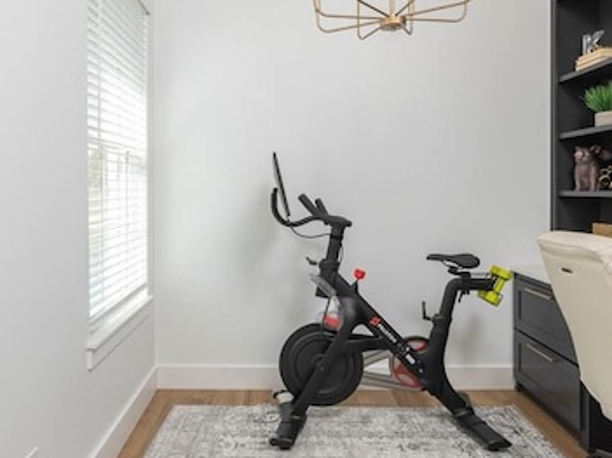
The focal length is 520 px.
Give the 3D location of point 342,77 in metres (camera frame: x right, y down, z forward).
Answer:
(0.23, -0.93, 3.12)

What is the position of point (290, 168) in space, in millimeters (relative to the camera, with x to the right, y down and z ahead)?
(-89, -379, 3187)

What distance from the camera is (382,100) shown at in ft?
10.2

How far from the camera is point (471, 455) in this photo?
2433mm

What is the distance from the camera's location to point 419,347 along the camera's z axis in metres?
2.78

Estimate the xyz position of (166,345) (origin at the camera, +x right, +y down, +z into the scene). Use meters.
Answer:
(-0.84, 0.70, 3.33)

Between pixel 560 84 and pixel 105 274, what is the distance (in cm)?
271

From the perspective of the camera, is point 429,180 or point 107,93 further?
point 429,180

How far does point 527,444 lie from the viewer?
251 centimetres

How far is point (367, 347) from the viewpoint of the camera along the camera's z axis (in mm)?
2697

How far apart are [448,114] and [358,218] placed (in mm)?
853

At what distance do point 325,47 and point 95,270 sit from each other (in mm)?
1803

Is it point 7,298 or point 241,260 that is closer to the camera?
point 7,298

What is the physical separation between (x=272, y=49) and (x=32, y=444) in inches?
91.5

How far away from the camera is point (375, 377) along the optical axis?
9.25 ft

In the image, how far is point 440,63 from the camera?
3.09m

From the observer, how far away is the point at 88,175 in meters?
2.18

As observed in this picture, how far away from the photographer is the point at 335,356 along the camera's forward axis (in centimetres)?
265

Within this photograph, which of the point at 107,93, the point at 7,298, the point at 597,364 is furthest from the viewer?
the point at 107,93

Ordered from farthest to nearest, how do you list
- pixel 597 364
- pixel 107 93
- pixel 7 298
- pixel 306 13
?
pixel 306 13 > pixel 107 93 > pixel 597 364 > pixel 7 298

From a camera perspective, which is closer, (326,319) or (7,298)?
(7,298)

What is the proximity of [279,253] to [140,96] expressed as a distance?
3.96 ft

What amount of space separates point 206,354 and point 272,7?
216cm
